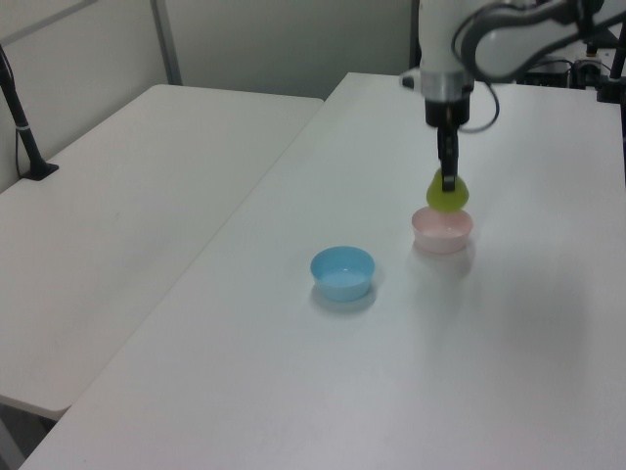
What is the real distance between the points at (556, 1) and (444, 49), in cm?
17.9
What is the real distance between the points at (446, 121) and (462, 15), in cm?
17.3
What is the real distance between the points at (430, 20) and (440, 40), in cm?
3.4
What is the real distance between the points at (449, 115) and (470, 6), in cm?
17.2
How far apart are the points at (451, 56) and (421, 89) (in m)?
0.086
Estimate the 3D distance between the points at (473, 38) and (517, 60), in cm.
6.7
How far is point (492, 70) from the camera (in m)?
0.833
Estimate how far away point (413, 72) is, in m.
1.001
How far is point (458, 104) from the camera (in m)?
0.980
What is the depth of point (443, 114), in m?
0.990
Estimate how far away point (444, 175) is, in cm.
103.4
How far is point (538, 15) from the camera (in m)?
0.793
